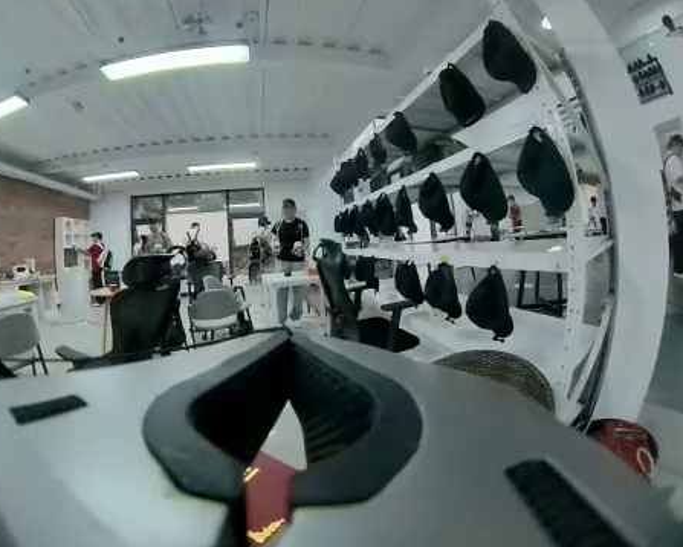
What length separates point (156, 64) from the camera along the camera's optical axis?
853 mm

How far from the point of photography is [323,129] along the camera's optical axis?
317.1cm

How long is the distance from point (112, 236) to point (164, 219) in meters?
1.335

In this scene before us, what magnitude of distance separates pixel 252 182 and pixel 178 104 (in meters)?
2.544

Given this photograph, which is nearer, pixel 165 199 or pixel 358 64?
pixel 358 64

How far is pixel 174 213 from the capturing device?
150.13 inches

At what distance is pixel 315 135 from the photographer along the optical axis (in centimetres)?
335.5

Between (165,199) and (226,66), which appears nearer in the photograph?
(226,66)

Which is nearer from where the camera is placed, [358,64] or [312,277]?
[358,64]

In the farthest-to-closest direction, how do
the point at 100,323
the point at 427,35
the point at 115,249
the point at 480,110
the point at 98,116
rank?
the point at 115,249
the point at 100,323
the point at 98,116
the point at 427,35
the point at 480,110

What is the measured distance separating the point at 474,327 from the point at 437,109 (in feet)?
3.987

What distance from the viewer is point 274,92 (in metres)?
2.027

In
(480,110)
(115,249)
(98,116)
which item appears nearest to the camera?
(480,110)

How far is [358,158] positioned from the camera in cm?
166.1

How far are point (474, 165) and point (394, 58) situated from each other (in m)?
1.815

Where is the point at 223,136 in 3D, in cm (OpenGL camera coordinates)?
(-179.2, 209.8, -283.2)

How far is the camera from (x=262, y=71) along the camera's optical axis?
163.0 cm

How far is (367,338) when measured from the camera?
1620 millimetres

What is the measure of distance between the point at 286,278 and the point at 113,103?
292.9 centimetres

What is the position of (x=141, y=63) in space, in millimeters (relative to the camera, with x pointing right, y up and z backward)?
(-1358, 1425, -778)

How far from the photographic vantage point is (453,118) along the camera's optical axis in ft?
4.108

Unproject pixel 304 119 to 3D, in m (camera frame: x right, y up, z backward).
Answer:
(-0.460, 2.194, -2.801)

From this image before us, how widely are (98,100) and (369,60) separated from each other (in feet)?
9.906
